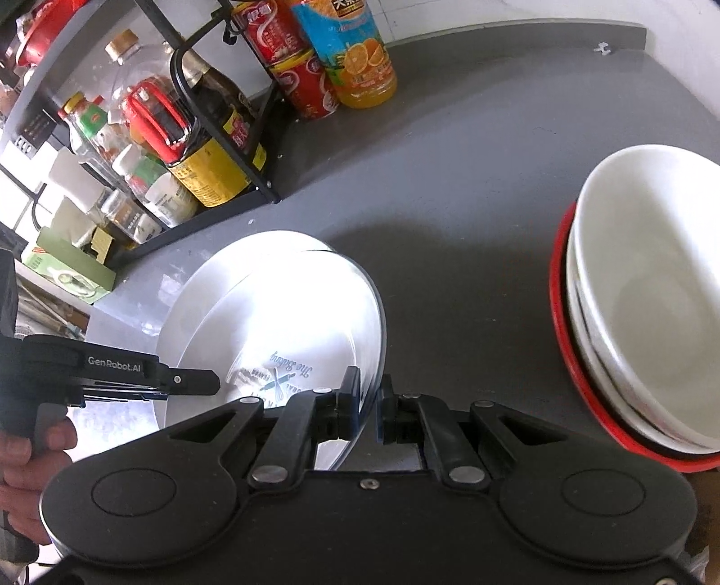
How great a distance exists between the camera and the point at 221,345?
21.8 cm

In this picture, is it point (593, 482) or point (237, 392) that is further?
point (237, 392)

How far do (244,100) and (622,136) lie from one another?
0.441 metres

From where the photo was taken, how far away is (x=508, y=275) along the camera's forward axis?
0.745 ft

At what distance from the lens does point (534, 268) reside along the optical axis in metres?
0.222

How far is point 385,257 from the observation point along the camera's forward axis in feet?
0.886

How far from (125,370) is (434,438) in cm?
16.8

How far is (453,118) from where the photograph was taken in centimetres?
31.9

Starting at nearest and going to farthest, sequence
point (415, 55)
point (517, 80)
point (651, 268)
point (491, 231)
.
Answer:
1. point (651, 268)
2. point (491, 231)
3. point (517, 80)
4. point (415, 55)

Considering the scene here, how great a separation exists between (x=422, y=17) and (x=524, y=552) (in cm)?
50.3

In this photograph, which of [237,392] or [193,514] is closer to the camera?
[193,514]

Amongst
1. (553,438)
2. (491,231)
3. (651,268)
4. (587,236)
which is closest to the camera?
(553,438)

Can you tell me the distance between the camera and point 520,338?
0.205 meters

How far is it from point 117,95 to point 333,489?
14.36 inches

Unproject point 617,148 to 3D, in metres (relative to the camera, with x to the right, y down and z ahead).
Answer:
(0.241, -0.144, 0.236)

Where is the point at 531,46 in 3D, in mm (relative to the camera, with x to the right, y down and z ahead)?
(228, -351, 333)

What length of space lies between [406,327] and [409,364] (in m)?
0.027

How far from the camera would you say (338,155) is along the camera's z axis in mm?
351

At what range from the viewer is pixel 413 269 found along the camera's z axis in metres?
0.256

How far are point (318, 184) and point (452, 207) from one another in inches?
5.88

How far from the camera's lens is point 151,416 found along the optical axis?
28.6 centimetres

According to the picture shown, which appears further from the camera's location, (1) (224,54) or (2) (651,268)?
(1) (224,54)

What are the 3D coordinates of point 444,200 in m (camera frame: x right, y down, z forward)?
(0.064, -0.082, 0.275)
